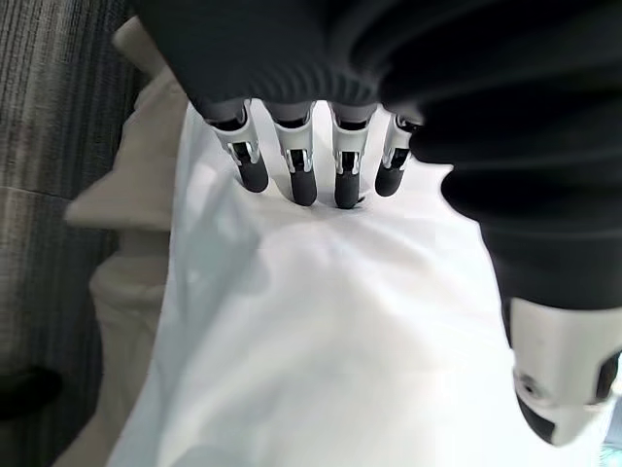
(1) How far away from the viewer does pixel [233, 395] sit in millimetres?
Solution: 134
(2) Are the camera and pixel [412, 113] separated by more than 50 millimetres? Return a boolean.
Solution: True
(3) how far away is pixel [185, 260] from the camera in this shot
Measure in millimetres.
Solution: 159
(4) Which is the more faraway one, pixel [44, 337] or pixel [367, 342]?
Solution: pixel [44, 337]
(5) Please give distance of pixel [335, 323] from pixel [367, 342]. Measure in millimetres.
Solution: 18
